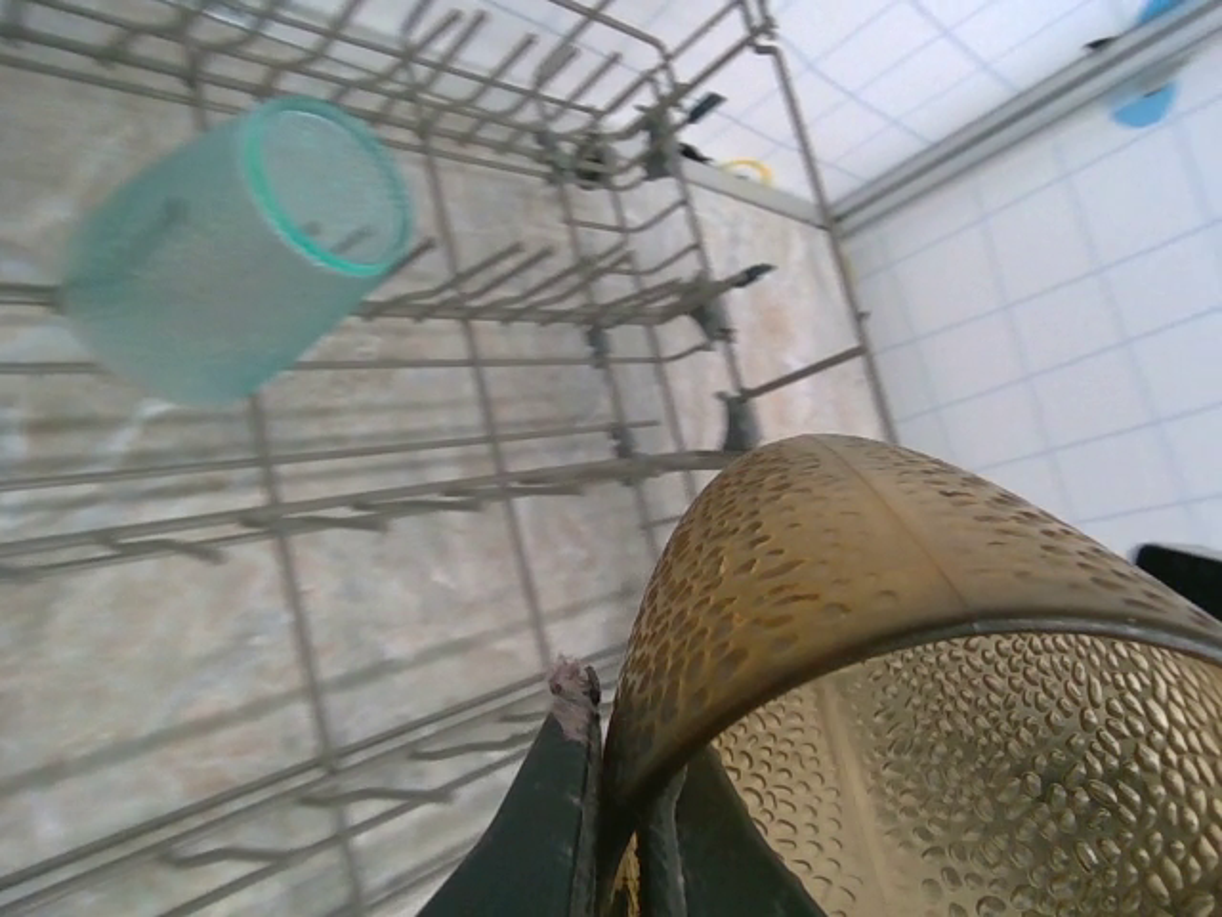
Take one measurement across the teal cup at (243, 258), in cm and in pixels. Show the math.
Real size ~ 6.7 cm
Edges: (168, 156), (308, 347)
Apparent size = sqrt((308 - 168)**2 + (347 - 156)**2) = 237 px
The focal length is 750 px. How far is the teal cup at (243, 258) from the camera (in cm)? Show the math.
Distance from the camera = focal length * real size / apparent size = 750 * 6.7 / 237 = 21.2 cm
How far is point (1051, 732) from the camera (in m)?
0.11
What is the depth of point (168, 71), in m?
0.34
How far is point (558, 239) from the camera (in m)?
0.49
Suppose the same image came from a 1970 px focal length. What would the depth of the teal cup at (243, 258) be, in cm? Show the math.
Distance from the camera = focal length * real size / apparent size = 1970 * 6.7 / 237 = 55.7 cm
